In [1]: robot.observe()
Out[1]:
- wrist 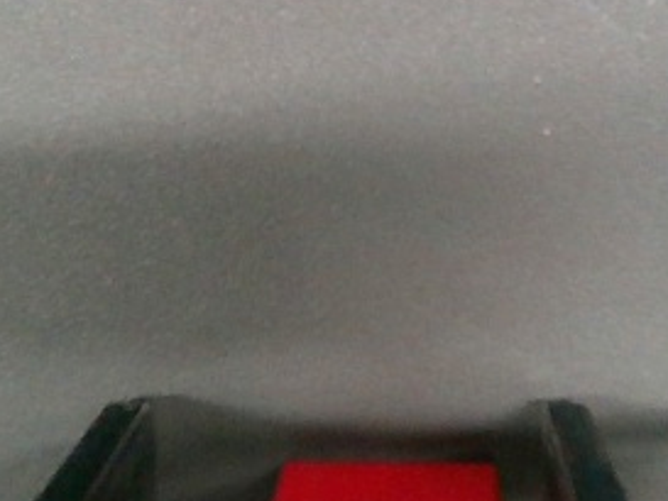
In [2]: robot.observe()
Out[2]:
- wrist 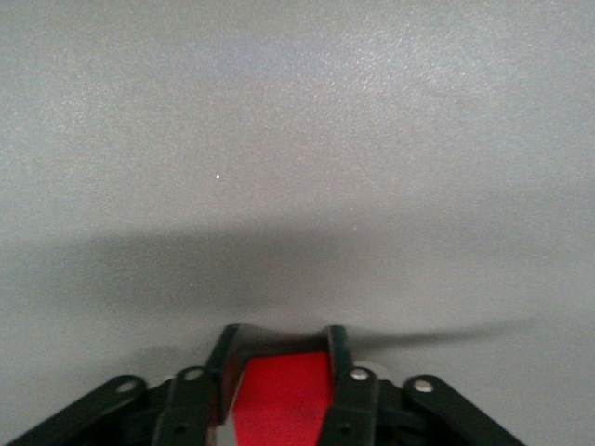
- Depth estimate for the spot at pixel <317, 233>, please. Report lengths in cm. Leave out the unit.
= 15.0
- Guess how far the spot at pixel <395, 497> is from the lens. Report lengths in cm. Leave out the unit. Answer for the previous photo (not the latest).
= 14.4
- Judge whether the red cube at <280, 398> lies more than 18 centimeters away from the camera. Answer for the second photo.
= no
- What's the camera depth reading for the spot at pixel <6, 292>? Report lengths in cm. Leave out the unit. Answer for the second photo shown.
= 15.4
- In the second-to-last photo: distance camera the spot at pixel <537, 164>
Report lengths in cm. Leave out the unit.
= 14.6
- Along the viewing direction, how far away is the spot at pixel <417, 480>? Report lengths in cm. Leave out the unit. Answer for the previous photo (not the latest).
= 14.7
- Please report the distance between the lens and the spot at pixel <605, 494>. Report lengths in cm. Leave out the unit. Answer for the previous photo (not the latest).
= 12.9
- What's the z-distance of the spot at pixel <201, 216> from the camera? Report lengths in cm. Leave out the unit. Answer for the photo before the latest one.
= 15.2
